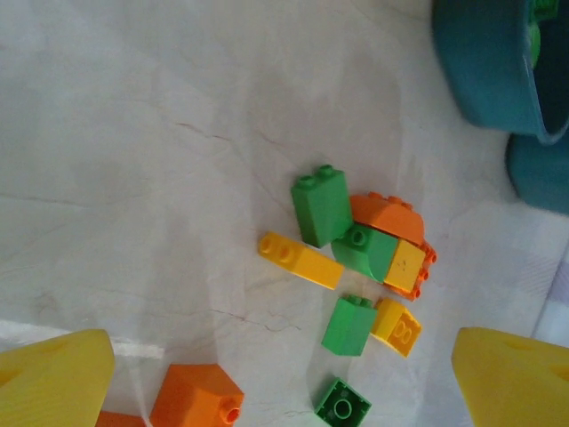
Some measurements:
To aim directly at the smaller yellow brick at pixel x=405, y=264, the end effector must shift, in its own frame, down.
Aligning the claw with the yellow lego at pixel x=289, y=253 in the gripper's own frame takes 4 mm right and 24 mm down.
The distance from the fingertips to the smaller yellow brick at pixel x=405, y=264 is 175 mm.
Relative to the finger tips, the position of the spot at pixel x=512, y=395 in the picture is lower.
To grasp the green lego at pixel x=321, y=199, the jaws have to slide right.
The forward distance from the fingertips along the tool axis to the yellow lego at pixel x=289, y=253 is 83 mm.
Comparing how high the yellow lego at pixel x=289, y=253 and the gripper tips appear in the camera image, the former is higher.
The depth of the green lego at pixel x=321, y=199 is 202 mm.
